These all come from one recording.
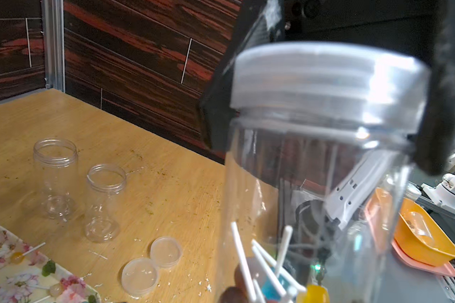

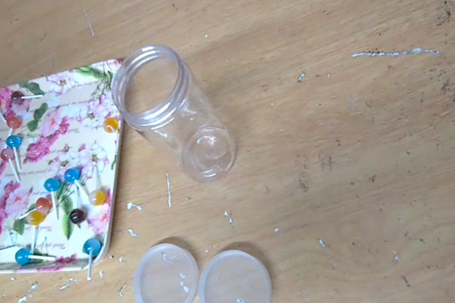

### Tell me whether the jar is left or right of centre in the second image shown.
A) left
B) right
A)

